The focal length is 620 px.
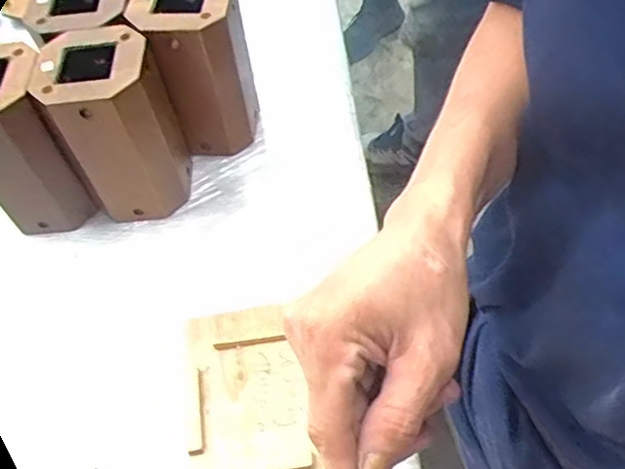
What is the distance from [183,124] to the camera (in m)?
0.64

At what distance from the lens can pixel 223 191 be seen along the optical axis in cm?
67.6

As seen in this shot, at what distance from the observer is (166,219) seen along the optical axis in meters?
0.66

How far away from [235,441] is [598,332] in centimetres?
30.8

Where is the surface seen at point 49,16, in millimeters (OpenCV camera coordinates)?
(-250, -207, 585)

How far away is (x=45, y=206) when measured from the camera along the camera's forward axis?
2.078ft

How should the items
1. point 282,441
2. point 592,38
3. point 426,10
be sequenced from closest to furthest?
1. point 592,38
2. point 282,441
3. point 426,10

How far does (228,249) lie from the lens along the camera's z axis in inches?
26.40

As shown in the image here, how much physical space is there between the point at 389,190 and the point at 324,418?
129.1 cm

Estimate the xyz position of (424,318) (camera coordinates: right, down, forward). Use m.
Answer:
(0.046, 0.034, 0.250)

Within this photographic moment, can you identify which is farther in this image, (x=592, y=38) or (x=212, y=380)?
(x=212, y=380)

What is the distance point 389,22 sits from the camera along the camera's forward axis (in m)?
1.87

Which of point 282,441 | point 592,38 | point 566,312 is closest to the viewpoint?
point 592,38

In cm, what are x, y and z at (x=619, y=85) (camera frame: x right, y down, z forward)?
(11.4, -5.5, 22.8)

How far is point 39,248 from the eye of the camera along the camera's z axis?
66.0cm

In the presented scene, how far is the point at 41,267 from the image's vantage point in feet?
2.19

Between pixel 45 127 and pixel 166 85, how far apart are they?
118 mm

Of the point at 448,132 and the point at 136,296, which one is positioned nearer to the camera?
the point at 448,132

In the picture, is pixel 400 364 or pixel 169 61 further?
pixel 169 61

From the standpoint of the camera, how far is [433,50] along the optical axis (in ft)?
3.31

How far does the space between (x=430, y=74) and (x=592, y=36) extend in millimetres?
895

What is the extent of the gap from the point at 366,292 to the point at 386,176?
1.30 m

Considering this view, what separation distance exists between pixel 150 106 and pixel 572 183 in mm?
398
